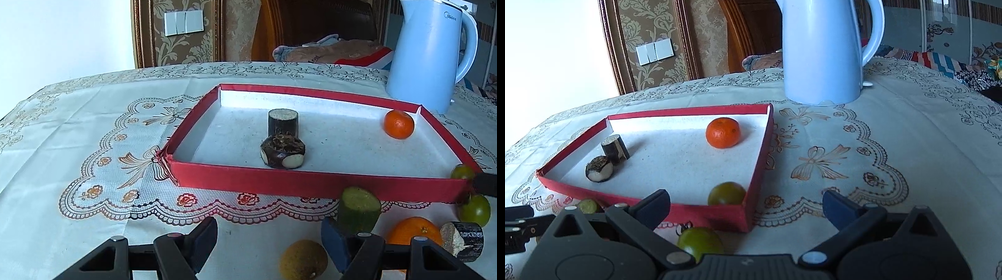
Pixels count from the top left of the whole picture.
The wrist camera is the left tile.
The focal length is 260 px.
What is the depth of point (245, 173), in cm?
20.4
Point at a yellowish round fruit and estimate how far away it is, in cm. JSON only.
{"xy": [303, 262], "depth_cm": 14.7}
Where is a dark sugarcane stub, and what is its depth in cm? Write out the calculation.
Position in the image: (283, 121)
Edge pixels: (267, 122), (298, 123)
Size in the image = √((298 − 267)² + (123 − 122)²) = 31 px
Real size ≈ 3.2 cm
Depth = focal length × real size ÷ size in the image = 260 × 3.2 ÷ 31 = 26.8 cm
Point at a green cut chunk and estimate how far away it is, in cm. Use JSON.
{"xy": [359, 210], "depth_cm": 17.6}
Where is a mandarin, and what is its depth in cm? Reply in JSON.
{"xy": [399, 124], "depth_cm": 30.7}
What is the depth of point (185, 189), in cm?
22.5
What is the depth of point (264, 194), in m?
0.225
